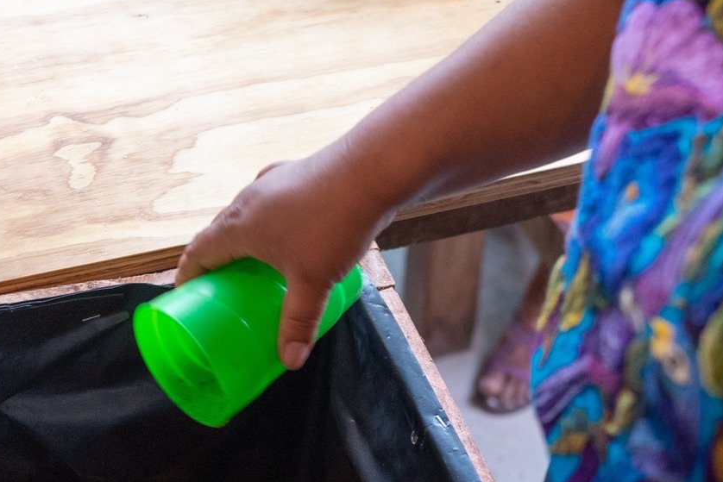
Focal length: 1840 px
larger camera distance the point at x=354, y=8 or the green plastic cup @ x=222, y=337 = point at x=354, y=8
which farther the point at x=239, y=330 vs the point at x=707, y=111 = point at x=239, y=330
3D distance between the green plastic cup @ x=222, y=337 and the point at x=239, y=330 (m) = 0.009
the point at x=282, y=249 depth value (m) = 0.778
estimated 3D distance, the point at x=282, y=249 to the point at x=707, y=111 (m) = 0.235
